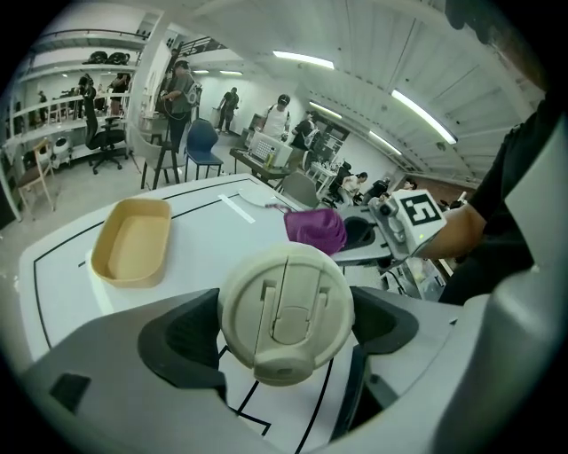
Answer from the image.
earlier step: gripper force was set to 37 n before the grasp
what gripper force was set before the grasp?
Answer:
37 n
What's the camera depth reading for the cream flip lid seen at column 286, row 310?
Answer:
About 83mm
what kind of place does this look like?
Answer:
a busy workshop or lab
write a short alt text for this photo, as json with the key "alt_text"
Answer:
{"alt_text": "wrist camera view of a gripper holding a bottle with a cream lid over a white table, with a tan tray and a purple pouch nearby and people in the background"}
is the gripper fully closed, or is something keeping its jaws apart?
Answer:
it's not fully closed, since its jaws are held apart around an object.
